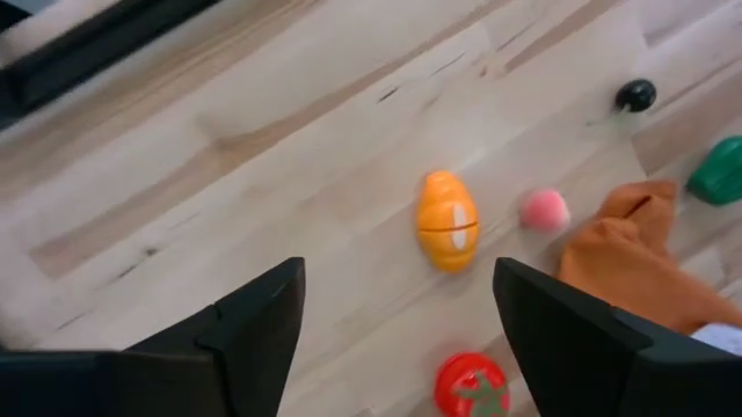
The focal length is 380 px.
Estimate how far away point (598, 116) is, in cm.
29.3
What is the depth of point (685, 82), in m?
0.301
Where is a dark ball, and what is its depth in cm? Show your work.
Location: (638, 93)
Endpoints: (636, 80), (636, 111)
Size in the image = 111 - 80 = 31 px
True size ~ 2.3 cm
Distance from the camera = focal length * true size / size in the image = 380 * 2.3 / 31 = 28.2 cm
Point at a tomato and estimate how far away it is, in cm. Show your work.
Location: (472, 395)
Endpoints: (436, 384), (506, 384)
Size in the image = 506 - 436 = 70 px
True size ~ 4.9 cm
Distance from the camera = focal length * true size / size in the image = 380 * 4.9 / 70 = 26.6 cm
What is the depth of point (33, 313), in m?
0.251
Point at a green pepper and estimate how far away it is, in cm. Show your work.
Location: (714, 183)
Endpoints: (714, 147), (714, 204)
Size in the image = 204 - 147 = 57 px
True size ~ 4.5 cm
Distance from the camera = focal length * true size / size in the image = 380 * 4.5 / 57 = 30.0 cm
